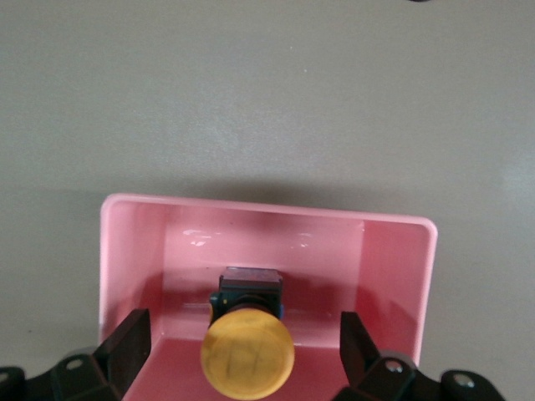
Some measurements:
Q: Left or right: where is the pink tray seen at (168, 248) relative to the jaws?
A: left
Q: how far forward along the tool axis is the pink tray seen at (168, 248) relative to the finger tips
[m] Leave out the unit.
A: 0.045
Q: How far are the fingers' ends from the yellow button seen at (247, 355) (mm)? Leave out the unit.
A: 34
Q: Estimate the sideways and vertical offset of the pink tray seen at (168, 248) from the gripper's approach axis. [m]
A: 0.053 left, 0.025 up
